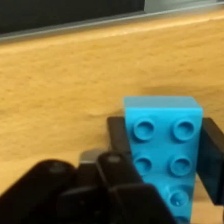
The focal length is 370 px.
Q: Which of these two is further from the camera: the small cyan studded brick at (164, 146), point (126, 180)? Answer in a sentence.
A: Of the small cyan studded brick at (164, 146) and point (126, 180), the one farther from the camera is the small cyan studded brick at (164, 146).
Q: Which of these two is further from the camera: point (190, 190), point (49, 148)? Answer in a sentence.
A: Of point (190, 190) and point (49, 148), the one farther from the camera is point (49, 148).
Q: Which of these two is further from the camera: point (23, 42), point (100, 163)? Answer in a sentence.
A: Of point (23, 42) and point (100, 163), the one farther from the camera is point (23, 42).
